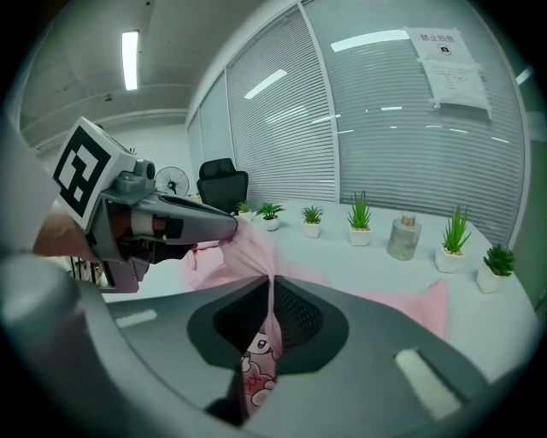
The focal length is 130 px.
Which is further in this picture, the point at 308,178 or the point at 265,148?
the point at 265,148

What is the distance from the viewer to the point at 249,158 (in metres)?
1.167

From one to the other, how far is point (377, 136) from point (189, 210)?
778mm

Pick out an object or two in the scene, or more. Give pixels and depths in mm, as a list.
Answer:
- shirt (250, 249): 140 mm

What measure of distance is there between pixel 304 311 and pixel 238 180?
121.5 cm

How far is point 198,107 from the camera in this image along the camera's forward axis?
171.8cm

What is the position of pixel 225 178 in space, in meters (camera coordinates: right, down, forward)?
(-0.456, -0.342, 1.143)

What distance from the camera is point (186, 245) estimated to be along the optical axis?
0.467 feet

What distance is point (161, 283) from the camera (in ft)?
0.731

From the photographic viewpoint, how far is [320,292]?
7.6 cm

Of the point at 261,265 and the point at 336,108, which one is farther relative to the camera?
the point at 336,108

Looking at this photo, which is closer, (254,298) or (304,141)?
(254,298)

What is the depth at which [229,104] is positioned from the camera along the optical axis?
1130 millimetres

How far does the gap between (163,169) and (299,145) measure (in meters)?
2.827

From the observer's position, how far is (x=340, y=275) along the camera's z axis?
217 mm

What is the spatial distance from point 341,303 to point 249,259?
0.100m

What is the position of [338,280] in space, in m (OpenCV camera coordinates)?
(0.118, 0.119, 0.206)

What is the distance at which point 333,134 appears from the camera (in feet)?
1.972
